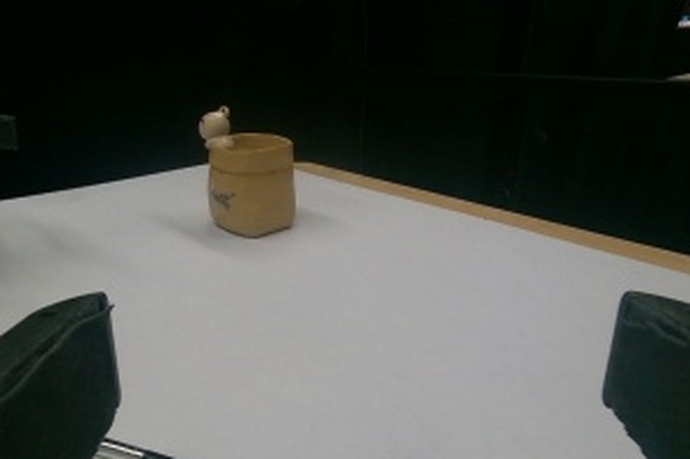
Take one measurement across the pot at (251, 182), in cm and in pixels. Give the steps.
Actual size ≈ 7.5 cm
Edges: (210, 175), (294, 165)
Size in the image = √((294 − 210)² + (175 − 165)²) = 85 px
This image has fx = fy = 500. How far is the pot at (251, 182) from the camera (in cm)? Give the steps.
Depth = focal length × actual size ÷ size in the image = 500 × 7.5 ÷ 85 = 44.1 cm
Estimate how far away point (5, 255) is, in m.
0.41
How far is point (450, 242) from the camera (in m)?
0.43
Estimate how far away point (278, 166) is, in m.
0.42
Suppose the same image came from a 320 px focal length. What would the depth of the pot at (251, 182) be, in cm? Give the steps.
Depth = focal length × actual size ÷ size in the image = 320 × 7.5 ÷ 85 = 28.2 cm
